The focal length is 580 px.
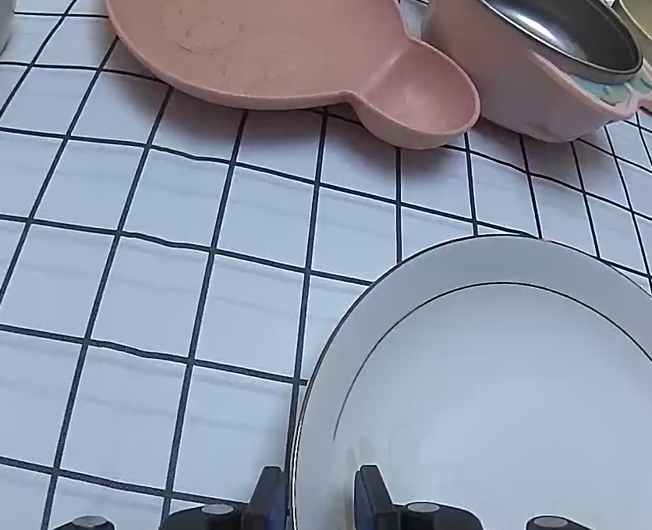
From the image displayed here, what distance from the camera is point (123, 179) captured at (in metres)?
0.231

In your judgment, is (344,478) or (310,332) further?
(310,332)

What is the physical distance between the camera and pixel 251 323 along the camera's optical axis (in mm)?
211

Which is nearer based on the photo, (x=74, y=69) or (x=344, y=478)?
(x=344, y=478)

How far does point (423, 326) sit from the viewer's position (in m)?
0.195

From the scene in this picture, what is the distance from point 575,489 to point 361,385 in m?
0.097

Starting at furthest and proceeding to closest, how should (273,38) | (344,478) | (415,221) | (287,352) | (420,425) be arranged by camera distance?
(273,38), (415,221), (287,352), (420,425), (344,478)

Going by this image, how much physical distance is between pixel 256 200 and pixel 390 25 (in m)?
0.136

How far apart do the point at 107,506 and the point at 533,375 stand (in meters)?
0.159

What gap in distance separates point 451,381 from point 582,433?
6.2cm

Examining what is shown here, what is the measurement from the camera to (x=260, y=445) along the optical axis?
7.35 inches

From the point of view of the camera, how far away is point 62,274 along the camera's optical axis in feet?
0.660

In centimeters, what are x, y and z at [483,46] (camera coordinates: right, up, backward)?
(7.7, 11.0, -26.8)

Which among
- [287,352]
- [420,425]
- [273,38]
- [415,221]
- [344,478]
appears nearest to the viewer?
[344,478]

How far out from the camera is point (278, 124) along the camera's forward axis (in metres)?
0.271

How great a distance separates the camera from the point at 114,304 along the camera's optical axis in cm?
20.0

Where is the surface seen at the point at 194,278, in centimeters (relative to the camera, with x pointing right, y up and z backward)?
(-4.9, -0.4, -21.4)

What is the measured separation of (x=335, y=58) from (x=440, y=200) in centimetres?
9.7

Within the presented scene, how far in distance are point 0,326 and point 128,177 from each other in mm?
82

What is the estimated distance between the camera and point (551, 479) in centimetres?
19.4

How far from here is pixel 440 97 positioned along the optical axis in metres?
0.283

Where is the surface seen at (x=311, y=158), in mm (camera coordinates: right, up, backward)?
(-6, 49, -264)

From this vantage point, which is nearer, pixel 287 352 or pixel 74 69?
pixel 287 352
